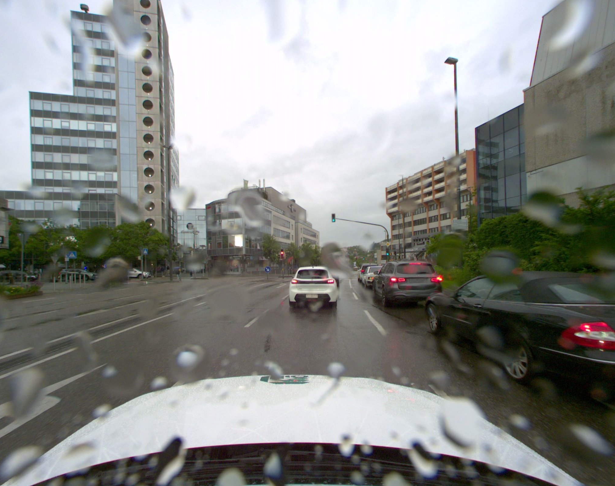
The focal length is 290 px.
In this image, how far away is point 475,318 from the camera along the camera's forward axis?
503 cm

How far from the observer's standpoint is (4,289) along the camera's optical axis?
11710mm

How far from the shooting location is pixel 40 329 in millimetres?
6185

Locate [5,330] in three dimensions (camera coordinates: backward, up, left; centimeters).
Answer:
(-606, -199, 702)

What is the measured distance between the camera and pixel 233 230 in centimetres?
6373

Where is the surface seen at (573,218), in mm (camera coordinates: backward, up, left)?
(-8889, 620, -7201)

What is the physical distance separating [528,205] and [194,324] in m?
19.2

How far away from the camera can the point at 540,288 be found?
13.6ft

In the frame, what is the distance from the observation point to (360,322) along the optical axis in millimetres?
7727

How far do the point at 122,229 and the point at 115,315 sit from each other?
50705mm

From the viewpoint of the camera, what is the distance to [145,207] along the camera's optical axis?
60.5 meters

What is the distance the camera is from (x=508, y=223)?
1773 centimetres

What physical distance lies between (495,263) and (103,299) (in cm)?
1654

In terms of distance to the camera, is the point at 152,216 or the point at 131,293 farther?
the point at 152,216

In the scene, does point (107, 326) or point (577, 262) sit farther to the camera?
point (577, 262)

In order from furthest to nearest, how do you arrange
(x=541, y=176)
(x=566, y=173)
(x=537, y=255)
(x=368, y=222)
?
(x=368, y=222), (x=541, y=176), (x=566, y=173), (x=537, y=255)

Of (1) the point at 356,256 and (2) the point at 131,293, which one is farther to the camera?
(1) the point at 356,256

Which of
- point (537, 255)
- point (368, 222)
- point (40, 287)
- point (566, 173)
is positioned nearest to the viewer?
point (537, 255)

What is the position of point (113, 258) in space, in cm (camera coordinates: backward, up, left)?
(-4903, -266, 3453)

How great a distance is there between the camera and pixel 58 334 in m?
5.82

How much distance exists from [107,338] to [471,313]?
686 cm

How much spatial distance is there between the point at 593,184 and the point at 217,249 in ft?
196

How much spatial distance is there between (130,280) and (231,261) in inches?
1607
